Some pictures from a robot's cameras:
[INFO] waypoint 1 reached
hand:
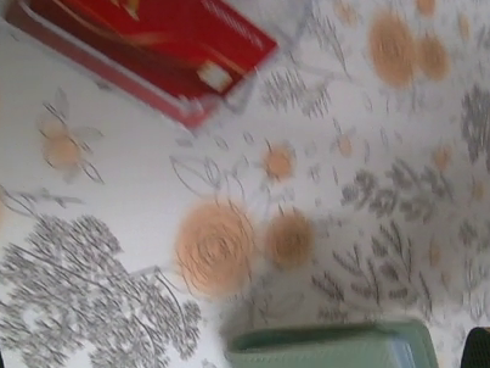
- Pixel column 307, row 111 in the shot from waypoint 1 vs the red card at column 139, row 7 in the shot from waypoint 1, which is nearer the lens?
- The red card at column 139, row 7 in the shot from waypoint 1
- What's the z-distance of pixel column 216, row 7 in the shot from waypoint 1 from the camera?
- 161 mm
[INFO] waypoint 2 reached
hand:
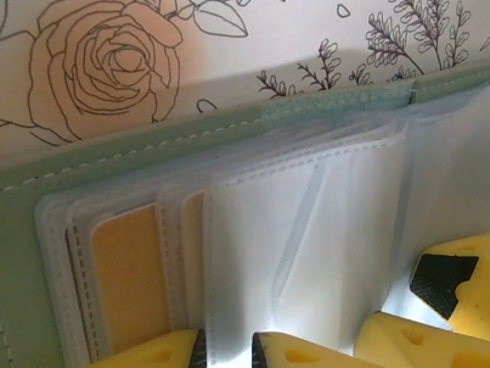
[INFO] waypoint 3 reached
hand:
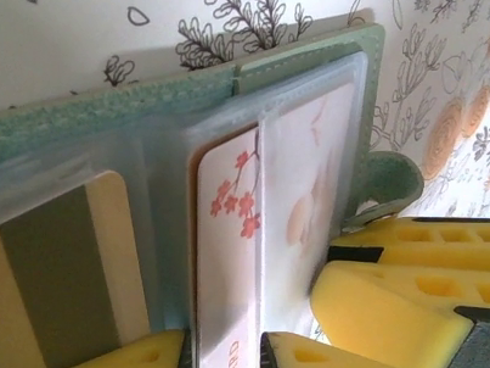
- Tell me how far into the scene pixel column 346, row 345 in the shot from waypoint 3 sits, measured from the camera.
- 120 mm
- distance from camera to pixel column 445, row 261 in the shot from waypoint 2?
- 143 mm
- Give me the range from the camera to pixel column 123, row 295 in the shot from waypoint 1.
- 183 mm
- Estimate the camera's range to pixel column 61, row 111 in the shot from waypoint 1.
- 174 mm
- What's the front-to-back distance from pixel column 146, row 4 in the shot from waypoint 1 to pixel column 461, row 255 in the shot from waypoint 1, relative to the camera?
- 160 mm
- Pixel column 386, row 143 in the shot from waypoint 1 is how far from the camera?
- 284 mm
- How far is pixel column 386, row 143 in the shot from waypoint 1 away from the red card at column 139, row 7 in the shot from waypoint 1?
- 176 mm
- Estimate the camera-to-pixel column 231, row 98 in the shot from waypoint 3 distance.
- 86 mm
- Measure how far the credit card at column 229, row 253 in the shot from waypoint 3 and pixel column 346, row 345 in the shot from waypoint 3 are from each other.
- 52 mm
